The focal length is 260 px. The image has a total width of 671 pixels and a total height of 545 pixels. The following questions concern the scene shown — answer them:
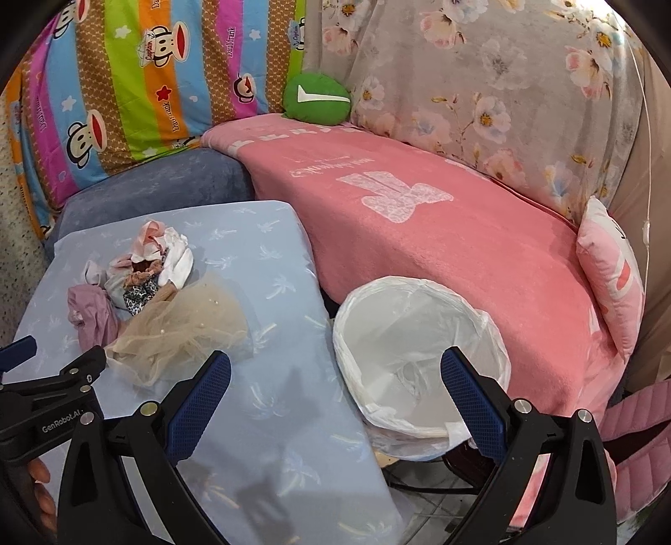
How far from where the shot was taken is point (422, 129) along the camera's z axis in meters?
0.918

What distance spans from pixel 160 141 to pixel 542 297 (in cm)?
133.8

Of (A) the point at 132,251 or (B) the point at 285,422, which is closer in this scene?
(B) the point at 285,422

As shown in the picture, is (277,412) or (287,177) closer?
(277,412)

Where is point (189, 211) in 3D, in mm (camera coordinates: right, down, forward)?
(-343, -165, 518)

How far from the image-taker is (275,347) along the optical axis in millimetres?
309

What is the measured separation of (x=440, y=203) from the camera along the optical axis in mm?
578

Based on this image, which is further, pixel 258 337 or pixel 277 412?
pixel 258 337

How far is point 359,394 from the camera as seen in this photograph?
0.256 metres

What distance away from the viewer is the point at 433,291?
0.400m

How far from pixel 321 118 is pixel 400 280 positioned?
1083mm

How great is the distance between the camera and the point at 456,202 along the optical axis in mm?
595

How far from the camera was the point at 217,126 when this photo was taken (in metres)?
0.933

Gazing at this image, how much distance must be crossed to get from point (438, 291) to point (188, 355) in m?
0.369

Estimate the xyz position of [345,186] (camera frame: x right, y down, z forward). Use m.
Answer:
(0.018, -0.216, 0.560)

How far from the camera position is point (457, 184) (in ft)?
2.275

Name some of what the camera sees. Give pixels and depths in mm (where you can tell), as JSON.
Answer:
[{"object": "pink blanket", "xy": [420, 235], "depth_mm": 463}, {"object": "floral cloth", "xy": [502, 84]}, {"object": "white bag", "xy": [420, 357], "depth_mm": 480}, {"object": "green cushion", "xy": [317, 97], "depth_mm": 1048}, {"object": "pink pillow", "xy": [609, 268]}]

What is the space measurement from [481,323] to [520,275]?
0.166 metres
